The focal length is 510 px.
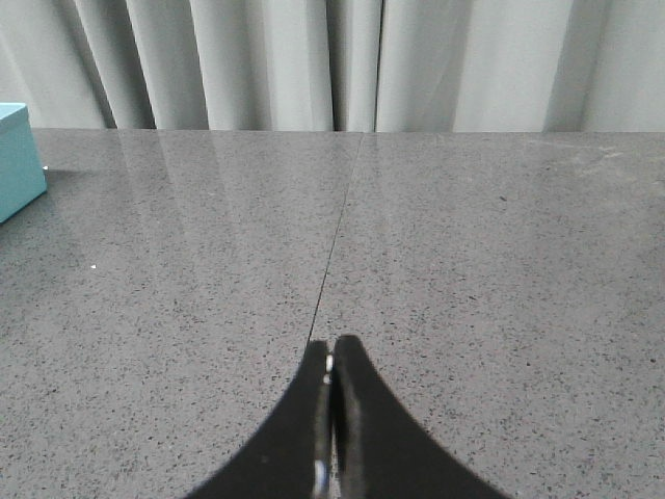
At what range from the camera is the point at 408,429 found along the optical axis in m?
0.076

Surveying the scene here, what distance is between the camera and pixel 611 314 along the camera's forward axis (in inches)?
15.25

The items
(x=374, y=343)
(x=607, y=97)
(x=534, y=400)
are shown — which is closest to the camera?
(x=534, y=400)

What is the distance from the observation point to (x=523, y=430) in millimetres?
307

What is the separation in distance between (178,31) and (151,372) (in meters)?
0.542

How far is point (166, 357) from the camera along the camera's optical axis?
0.371 meters

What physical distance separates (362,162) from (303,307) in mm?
279

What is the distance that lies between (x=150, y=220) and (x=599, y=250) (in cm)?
43.5

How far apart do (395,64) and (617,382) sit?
0.474 metres

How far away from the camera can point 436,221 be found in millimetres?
512

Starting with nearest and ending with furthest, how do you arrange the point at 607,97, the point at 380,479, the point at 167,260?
1. the point at 380,479
2. the point at 167,260
3. the point at 607,97

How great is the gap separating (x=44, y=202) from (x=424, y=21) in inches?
19.78

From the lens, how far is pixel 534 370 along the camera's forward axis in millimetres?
345

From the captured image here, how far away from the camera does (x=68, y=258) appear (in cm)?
48.6

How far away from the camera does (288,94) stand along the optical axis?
716 mm

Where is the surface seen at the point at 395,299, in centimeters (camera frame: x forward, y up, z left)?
(41.3, -5.0, -5.3)

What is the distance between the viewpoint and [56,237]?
1.698ft

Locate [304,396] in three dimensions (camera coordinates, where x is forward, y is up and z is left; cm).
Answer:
(8.7, -2.7, 0.4)

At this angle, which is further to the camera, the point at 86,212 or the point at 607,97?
the point at 607,97

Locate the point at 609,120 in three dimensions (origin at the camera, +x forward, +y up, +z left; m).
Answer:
(0.698, 0.159, -0.379)

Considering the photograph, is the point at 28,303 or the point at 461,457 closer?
the point at 461,457

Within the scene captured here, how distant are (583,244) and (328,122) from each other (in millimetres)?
393
